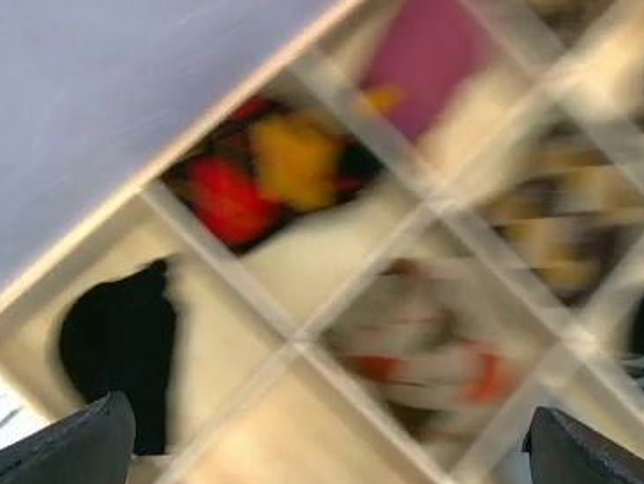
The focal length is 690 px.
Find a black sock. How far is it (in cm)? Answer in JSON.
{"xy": [122, 352], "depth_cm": 34.6}
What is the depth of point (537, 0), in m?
0.408
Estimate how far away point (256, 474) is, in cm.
37.5
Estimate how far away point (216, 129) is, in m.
0.345
